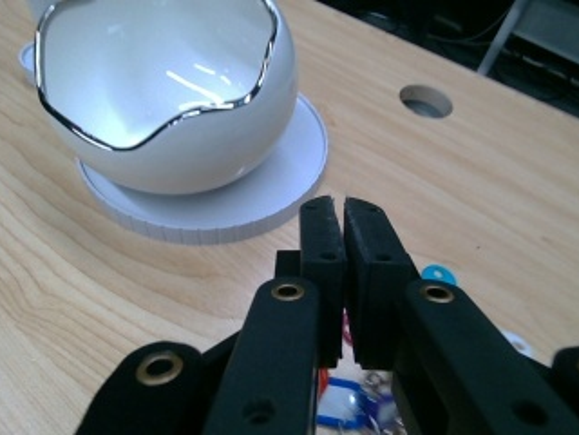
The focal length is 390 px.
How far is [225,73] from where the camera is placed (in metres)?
0.26

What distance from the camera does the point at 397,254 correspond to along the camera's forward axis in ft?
0.26

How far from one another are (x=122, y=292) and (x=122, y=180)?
6.0 cm

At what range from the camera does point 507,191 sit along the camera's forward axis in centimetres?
29.0

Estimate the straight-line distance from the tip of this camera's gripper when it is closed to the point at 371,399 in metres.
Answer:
0.12

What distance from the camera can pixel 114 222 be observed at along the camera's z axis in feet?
0.79

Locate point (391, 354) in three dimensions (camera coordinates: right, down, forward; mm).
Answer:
(21, 28, 80)

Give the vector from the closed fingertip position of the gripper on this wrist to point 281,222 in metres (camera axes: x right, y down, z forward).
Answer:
(-0.018, -0.004, 0.135)

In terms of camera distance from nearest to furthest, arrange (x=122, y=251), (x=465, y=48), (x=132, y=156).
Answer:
(x=132, y=156)
(x=122, y=251)
(x=465, y=48)

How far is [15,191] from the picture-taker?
247 millimetres

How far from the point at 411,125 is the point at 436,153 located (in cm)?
3.5

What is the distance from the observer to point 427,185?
28.5 cm

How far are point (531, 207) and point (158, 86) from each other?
0.904 feet

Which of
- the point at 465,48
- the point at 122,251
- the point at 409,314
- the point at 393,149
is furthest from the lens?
the point at 465,48

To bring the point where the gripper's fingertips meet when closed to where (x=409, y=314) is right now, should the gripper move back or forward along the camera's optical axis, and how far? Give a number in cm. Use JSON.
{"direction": "back", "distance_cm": 4.3}

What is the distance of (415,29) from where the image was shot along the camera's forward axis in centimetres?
160.0

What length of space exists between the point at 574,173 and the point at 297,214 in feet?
0.78

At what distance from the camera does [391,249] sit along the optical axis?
3.19 inches

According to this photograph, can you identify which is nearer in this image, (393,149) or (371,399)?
(371,399)

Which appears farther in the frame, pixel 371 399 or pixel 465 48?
pixel 465 48

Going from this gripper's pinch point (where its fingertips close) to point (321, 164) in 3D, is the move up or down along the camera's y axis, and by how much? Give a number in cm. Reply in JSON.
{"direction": "up", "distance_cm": 4.3}

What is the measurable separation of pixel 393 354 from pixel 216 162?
0.453 ft

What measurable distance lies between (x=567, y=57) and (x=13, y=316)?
167.2cm

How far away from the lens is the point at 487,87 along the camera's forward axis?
376 mm

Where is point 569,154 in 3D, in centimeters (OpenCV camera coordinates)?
(24.0, -5.4, 32.5)

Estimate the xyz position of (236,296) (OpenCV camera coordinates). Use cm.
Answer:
(-2.9, 4.3, 21.8)
